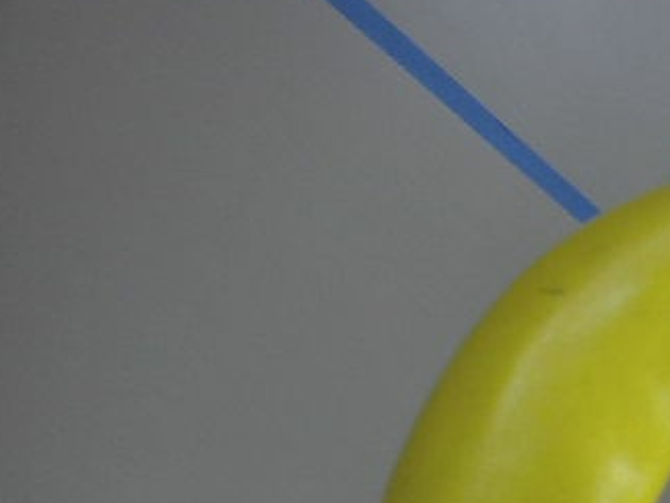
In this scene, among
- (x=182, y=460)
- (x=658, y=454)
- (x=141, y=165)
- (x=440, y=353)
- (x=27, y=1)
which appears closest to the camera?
(x=658, y=454)

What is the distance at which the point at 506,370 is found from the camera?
0.470 ft

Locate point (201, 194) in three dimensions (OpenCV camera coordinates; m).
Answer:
(-0.046, -0.019, 0.333)

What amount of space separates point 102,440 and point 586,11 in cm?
25.0

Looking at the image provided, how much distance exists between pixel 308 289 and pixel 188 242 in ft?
0.160

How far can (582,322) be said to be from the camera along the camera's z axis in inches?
5.71

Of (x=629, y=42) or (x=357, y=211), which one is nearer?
(x=357, y=211)

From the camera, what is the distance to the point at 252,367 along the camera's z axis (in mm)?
350

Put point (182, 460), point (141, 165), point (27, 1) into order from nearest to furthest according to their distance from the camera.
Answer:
point (27, 1) → point (141, 165) → point (182, 460)

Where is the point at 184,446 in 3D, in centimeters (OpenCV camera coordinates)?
(-5.4, 7.0, 34.4)

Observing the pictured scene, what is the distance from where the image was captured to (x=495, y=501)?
0.434 feet

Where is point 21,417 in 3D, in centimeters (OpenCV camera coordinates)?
(-10.2, 5.5, 31.9)

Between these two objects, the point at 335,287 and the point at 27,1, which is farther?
the point at 335,287

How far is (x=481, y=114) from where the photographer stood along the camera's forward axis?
37.5 cm

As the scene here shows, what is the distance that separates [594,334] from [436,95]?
0.233 meters

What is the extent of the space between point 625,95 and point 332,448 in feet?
0.632

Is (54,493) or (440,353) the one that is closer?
(54,493)

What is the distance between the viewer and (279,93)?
0.339m

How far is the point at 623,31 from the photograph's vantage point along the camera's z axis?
0.398 m

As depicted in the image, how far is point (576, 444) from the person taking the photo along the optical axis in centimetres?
13.5

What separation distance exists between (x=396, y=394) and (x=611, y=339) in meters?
0.240

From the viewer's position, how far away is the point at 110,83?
316 millimetres

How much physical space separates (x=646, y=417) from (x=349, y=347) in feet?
0.755
